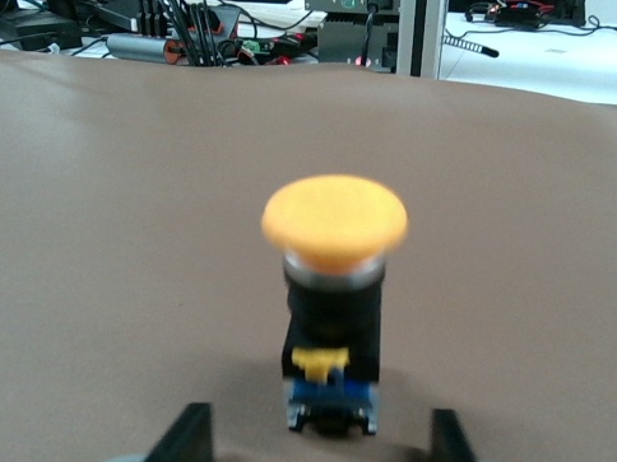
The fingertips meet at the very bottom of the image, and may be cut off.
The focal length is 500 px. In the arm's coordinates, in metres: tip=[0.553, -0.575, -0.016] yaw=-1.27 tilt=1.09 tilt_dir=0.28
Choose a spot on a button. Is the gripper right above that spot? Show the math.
Button: at (333, 295)
Spot straight below the gripper: (321, 447)
Offset right in the picture ≈ 0.004 m
Offset up in the picture ≈ -0.004 m
Picture right, in the arm's axes = (cos(yaw), sin(yaw)) = (cos(-1.27), sin(-1.27)) = (0.296, -0.955)
Picture up, in the arm's axes = (-sin(yaw), cos(yaw)) = (0.955, 0.296)
Move = offset right · picture right + offset up · picture up = 0.004 · (0.296, -0.955) + (-0.004) · (0.955, 0.296) = (-0.003, -0.005) m
New position = tip + move = (0.553, -0.575) + (-0.003, -0.005) = (0.550, -0.580) m
Length of the move = √((-0.003)² + (-0.005)²) = 0.006 m
Lined up (within 0.02 m)? 0.006 < 0.02, so yes
